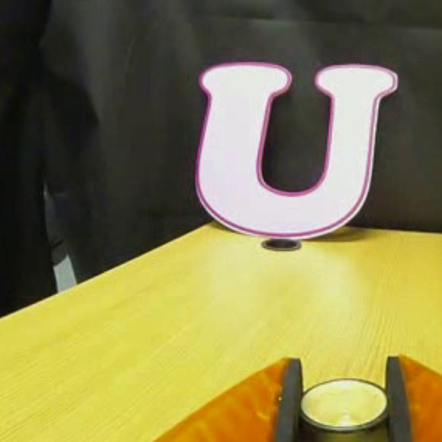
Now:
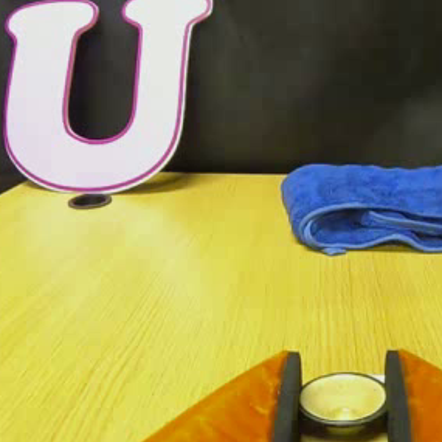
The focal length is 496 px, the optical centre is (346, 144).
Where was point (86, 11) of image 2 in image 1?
[280, 77]
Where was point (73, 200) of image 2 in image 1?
[265, 243]
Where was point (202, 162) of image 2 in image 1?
[383, 220]
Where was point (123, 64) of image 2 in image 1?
[312, 127]
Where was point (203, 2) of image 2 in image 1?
[390, 78]
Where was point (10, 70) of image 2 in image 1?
[203, 123]
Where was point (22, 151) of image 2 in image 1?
[214, 197]
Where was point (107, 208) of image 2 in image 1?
[297, 252]
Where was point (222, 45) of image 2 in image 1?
[404, 117]
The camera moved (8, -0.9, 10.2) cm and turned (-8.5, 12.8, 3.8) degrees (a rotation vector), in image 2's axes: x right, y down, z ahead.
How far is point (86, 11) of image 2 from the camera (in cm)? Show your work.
In image 1: (280, 77)
Lens distortion: too large to triangulate
Estimated depth ≈ 60.1 cm
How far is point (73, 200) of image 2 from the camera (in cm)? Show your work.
In image 1: (265, 243)
Lens distortion: too large to triangulate
Estimated depth ≈ 52.9 cm
